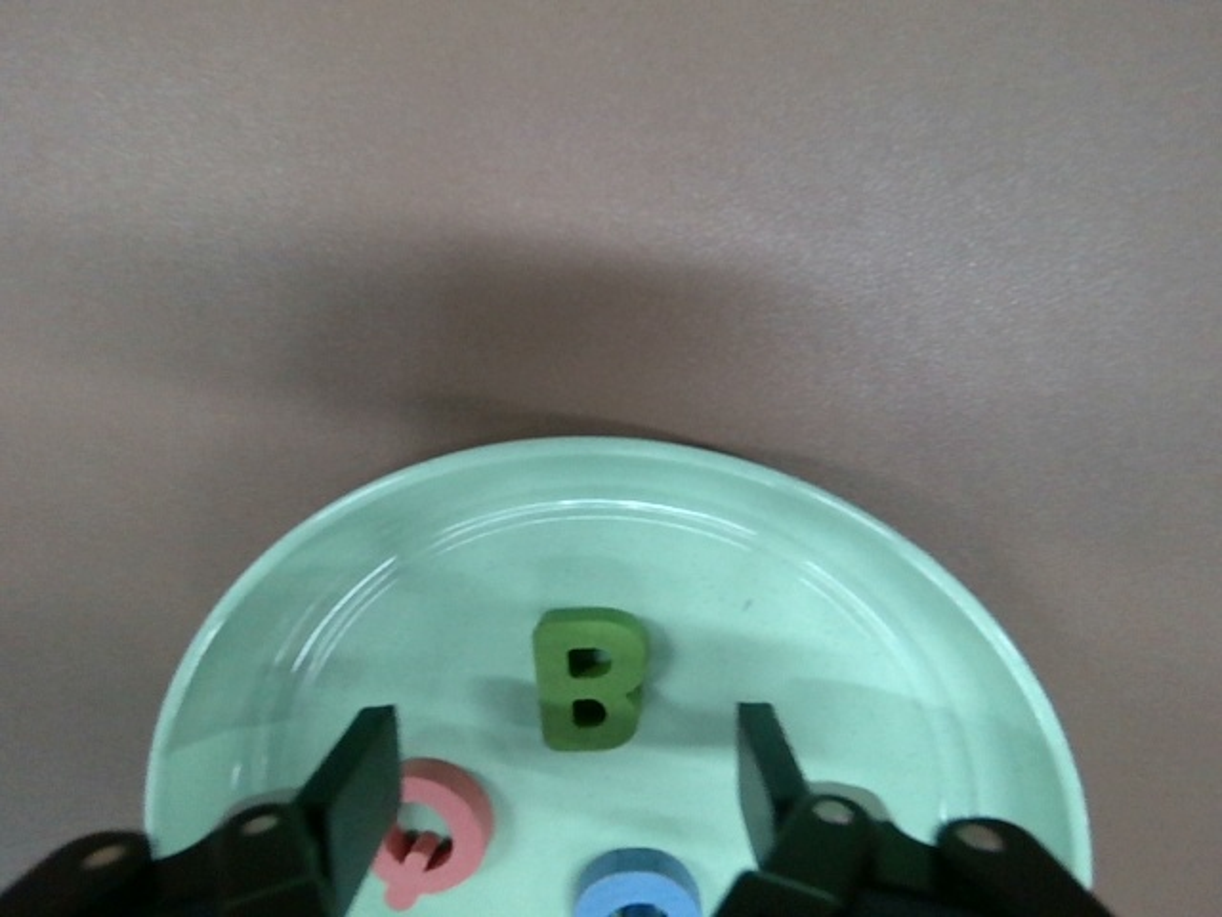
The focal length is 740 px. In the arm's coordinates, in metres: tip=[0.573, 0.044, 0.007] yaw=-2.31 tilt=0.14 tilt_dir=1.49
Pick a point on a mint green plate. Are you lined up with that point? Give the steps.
Mint green plate: at (405, 597)
Where the gripper would land: (566, 730)
Gap right in the image ~ -0.036 m
Gap up in the image ~ 0.028 m
Image right, in the arm's axes = (cos(yaw), sin(yaw)) = (cos(-2.31), sin(-2.31)) = (-0.674, -0.739)
Image up, in the arm's axes = (-sin(yaw), cos(yaw)) = (0.739, -0.674)
Move = gap right * image right + gap up * image up = -0.036 * (-0.674, -0.739) + 0.028 * (0.739, -0.674) = (0.045, 0.008) m
Goal = tip + move = (0.573, 0.044) + (0.045, 0.008) = (0.618, 0.052) m
Distance to move = sqrt(0.045**2 + 0.008**2) = 0.046 m
Lined up (within 0.02 m)? 0.046 >= 0.02, so no
